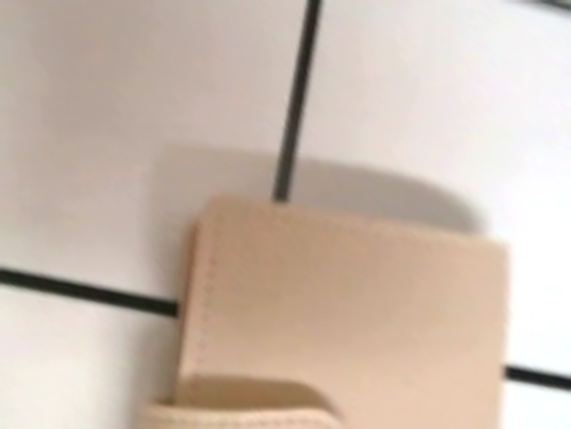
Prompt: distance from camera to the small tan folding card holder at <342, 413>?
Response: 6.3 inches

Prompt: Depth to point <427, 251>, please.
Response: 6.7 inches

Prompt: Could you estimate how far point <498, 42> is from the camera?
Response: 7.7 inches

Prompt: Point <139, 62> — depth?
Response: 6.7 inches

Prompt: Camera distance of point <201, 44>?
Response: 6.9 inches

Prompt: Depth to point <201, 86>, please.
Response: 6.8 inches

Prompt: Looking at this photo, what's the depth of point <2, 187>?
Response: 6.2 inches

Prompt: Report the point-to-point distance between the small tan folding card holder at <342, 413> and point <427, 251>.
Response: 1.7 inches

